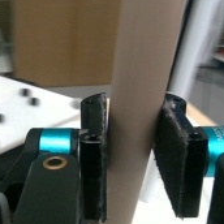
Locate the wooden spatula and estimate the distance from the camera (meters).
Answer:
(141, 81), 0.084 meters

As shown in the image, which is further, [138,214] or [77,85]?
[77,85]

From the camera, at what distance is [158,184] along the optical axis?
0.45m

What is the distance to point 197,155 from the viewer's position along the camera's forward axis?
0.07 metres

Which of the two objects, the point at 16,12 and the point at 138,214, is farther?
the point at 16,12

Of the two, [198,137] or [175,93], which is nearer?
[198,137]

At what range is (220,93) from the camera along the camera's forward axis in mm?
2403

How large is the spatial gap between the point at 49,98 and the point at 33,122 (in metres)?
0.02

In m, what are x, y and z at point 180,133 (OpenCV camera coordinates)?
(0.018, 0.006, 0.076)

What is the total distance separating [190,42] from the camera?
29.1 cm

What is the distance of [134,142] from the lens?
93 mm

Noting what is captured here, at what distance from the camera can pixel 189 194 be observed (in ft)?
0.26

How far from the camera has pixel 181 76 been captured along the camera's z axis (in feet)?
1.00

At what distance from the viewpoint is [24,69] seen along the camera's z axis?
1781mm

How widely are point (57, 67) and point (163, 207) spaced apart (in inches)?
62.12

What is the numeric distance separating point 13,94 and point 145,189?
29.5 centimetres

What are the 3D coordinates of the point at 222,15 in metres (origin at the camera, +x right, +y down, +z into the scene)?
(1.022, -0.903, 2.647)
